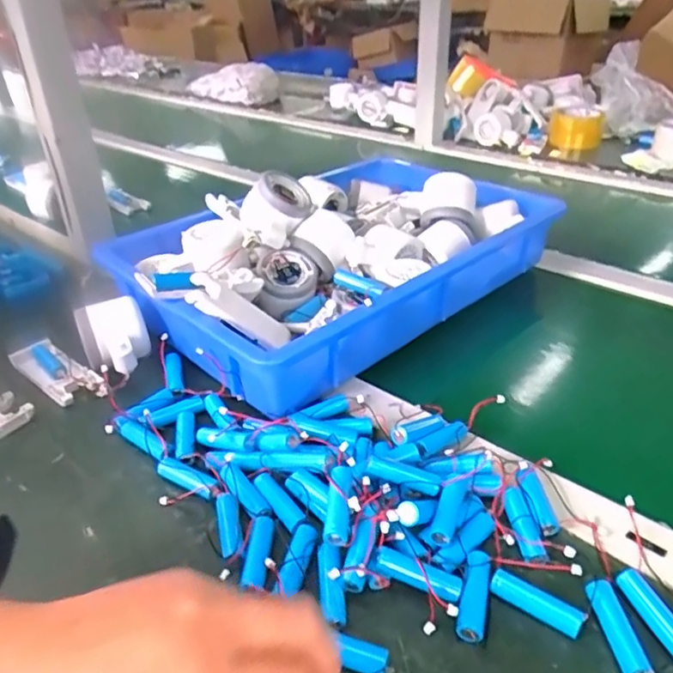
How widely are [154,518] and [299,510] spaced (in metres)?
0.10

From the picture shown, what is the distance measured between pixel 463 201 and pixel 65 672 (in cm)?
54.7

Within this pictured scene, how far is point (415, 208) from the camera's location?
2.141 ft

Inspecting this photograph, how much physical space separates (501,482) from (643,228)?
87.6cm

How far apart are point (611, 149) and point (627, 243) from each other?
0.19 meters

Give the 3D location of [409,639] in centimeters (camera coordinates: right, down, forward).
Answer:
(4.0, 16.7, 32.3)

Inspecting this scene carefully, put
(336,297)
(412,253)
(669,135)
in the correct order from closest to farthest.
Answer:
(336,297) < (412,253) < (669,135)

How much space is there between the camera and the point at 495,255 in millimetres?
574

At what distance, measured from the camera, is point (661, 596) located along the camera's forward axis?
1.095 ft

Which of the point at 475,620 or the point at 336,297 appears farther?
the point at 336,297

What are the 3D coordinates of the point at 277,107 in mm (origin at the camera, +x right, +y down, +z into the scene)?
(-149, -578, 1486)

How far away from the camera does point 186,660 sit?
21.6 cm

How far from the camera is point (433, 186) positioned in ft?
2.09

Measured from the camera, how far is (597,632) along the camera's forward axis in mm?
325

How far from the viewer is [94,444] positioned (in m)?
0.45

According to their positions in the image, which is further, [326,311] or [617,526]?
[326,311]

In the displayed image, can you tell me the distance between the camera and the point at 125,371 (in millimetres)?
506

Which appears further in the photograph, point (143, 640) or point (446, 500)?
point (446, 500)

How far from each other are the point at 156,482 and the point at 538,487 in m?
0.27

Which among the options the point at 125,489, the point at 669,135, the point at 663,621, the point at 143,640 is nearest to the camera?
the point at 143,640

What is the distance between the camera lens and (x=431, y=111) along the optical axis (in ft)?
3.46

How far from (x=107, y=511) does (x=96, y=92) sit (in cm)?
179.3

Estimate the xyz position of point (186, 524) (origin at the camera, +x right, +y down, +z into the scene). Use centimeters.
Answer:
(-10.0, 12.6, 39.2)
